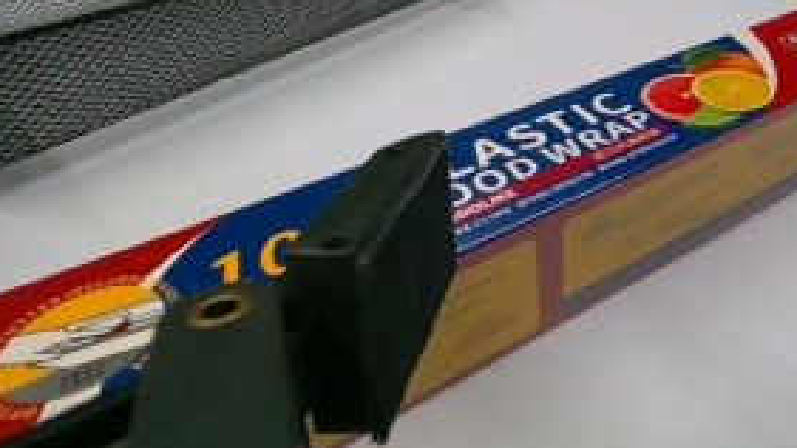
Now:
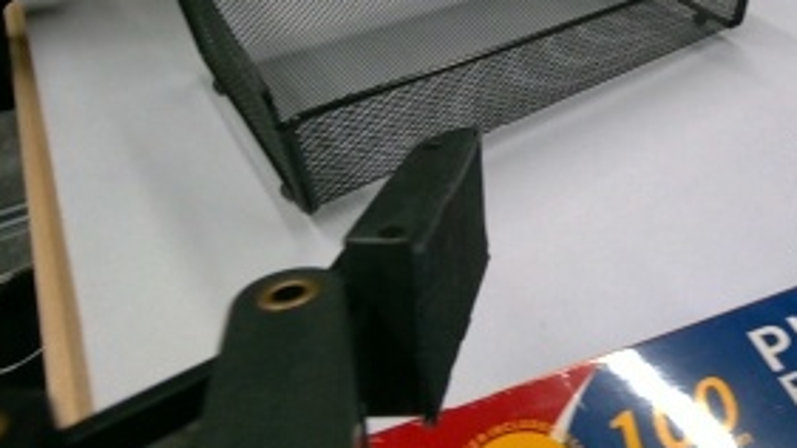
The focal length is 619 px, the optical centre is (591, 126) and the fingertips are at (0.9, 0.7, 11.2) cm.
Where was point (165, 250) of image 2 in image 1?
out of view
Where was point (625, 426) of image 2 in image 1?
[228, 263]
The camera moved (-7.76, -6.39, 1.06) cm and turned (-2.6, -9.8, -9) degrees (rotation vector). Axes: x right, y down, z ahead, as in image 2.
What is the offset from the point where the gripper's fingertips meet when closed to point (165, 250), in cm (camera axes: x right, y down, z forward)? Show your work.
Same point in image 1: out of view, so can't triangulate
Estimated depth ≈ 26.6 cm
Right of the camera ≈ -18.5 cm
Down from the camera ≈ 5.4 cm
Offset = (right, down, depth) − fingertips = (-18.5, 5.4, 26.6) − (0.9, 0.7, 11.2) = (-19.4, 4.7, 15.4) cm
Between the fingers? no
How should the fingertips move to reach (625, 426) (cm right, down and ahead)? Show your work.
Same point in image 1: (228, 263)
Lens distortion: small
Without the rotation = (228, 263) rotated by (2.6, 9.8, 9) degrees = (347, 179)
Disparity in x = 347 − 625 = -278 px
Pixels from centre = 347 − 591 = -244 px
Depth = (focal length × move right − pixels from centre × move ahead) ÷ disparity = (619 × (-7.76) − (-244) × 1.06) ÷ (-278) = (-4803.44 − (-258.64)) ÷ (-278) = -4544.8 ÷ (-278) = 16.3 cm
Right of the camera = (x − centre x) × depth ÷ focal length = (625 − 591) × 16.3 ÷ 619 = 0.9 cm
Down from the camera = (y − centre y) × depth ÷ focal length = (426 − 126) × 16.3 ÷ 619 = 7.9 cm
Offset = (right, down, depth) − fingertips = (0.9, 7.9, 16.3) − (0.9, 0.7, 11.2) = (0.0, 7.2, 5.1) cm
Between the fingers? no
